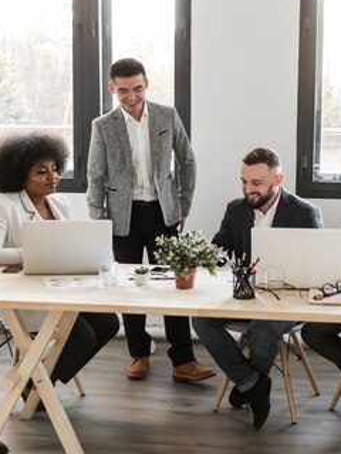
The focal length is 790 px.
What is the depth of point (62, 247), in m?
3.252
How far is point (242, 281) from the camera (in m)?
2.945
